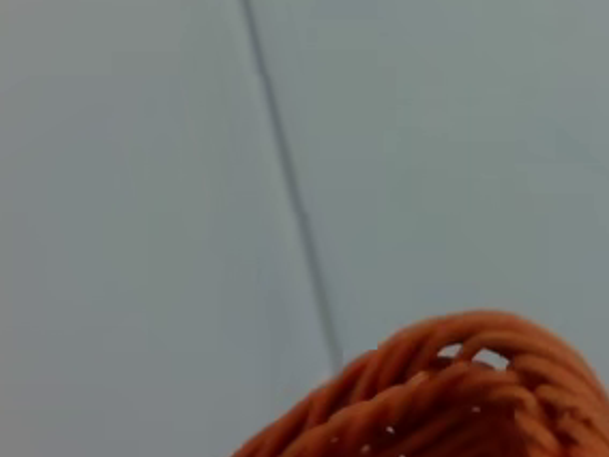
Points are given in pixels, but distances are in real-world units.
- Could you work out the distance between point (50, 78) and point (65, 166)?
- Measured in 3D, the distance from point (50, 78) to point (65, 166) is 0.045 meters.
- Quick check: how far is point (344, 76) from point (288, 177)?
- Going straight from point (344, 76) to point (288, 177) covers 0.048 meters.
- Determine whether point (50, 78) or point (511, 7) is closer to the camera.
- Checking point (50, 78) against point (511, 7), the one with less depth is point (511, 7).
